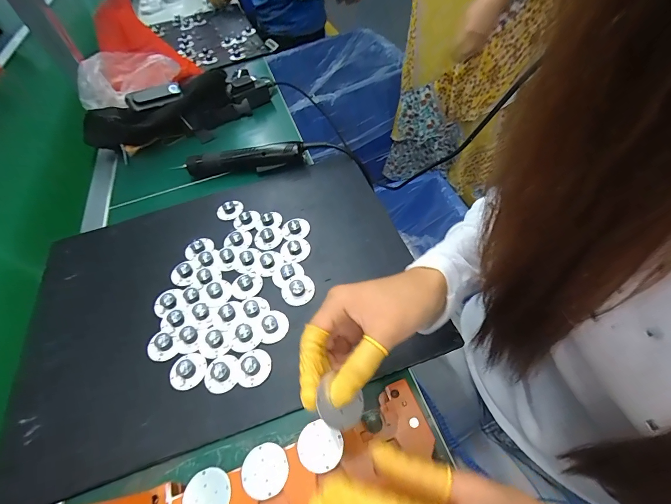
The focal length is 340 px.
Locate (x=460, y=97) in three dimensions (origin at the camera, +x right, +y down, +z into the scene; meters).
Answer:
(0.323, -0.397, 0.878)

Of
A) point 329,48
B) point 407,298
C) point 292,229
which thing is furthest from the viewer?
point 329,48

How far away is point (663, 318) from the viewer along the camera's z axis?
0.671 ft

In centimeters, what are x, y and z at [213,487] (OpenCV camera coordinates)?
(-10.2, 19.7, 28.4)

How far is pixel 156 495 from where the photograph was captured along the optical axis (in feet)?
0.938

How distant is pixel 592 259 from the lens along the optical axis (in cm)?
21.9

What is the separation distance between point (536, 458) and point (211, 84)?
81.8cm

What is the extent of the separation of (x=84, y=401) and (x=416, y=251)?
989 millimetres

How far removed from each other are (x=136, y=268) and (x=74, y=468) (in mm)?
232

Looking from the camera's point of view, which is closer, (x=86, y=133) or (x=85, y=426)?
(x=85, y=426)

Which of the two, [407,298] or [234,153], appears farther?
[234,153]

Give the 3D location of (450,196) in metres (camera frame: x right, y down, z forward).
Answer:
(0.363, -0.175, 1.075)

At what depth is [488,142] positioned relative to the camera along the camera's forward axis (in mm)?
923

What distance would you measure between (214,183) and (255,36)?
0.600 m

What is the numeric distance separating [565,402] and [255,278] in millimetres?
364

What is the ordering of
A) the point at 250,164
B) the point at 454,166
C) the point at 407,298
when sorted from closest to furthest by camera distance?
the point at 407,298, the point at 250,164, the point at 454,166

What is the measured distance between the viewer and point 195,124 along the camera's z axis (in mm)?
648

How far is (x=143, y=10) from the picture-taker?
4.047ft

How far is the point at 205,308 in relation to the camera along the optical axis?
0.410 metres

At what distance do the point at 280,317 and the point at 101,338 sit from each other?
0.225 m

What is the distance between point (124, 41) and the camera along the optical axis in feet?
2.290

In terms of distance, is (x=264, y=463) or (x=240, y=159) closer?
(x=264, y=463)

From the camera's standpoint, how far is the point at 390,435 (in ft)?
0.965
